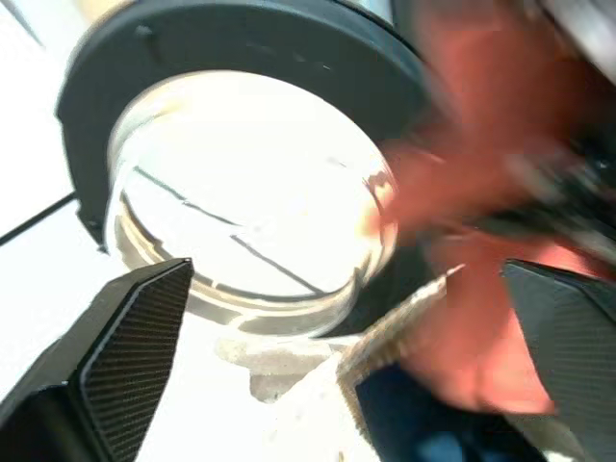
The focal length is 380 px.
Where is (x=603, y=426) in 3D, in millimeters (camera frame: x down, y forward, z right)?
(39, 75, 60)

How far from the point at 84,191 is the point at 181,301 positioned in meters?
0.36

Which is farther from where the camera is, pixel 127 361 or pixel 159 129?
pixel 159 129

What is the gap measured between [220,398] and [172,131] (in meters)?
0.54

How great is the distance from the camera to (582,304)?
0.08 meters

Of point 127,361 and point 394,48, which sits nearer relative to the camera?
point 127,361

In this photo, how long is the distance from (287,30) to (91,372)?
9.59 inches

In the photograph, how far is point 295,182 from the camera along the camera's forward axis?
31.1 cm

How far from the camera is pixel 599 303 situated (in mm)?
73

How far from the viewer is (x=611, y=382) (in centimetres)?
7.2

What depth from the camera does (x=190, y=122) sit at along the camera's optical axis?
0.972ft

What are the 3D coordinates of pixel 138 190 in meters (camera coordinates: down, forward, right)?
(-0.040, 0.339, -0.151)

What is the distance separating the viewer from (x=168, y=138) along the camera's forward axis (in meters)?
0.31

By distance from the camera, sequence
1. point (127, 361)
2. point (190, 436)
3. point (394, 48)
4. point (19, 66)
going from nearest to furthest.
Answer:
1. point (127, 361)
2. point (394, 48)
3. point (190, 436)
4. point (19, 66)

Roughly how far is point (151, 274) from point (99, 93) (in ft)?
0.92

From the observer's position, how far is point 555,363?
0.284ft

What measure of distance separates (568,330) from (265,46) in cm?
24.5

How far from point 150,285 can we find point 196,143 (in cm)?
24.0

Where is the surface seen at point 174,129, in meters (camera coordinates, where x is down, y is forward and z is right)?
(-0.085, 0.301, -0.105)

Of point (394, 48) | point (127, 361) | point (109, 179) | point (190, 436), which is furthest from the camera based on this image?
point (190, 436)

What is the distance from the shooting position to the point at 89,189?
0.39m

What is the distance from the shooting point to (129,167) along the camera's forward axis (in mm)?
325

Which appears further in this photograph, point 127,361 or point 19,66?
point 19,66
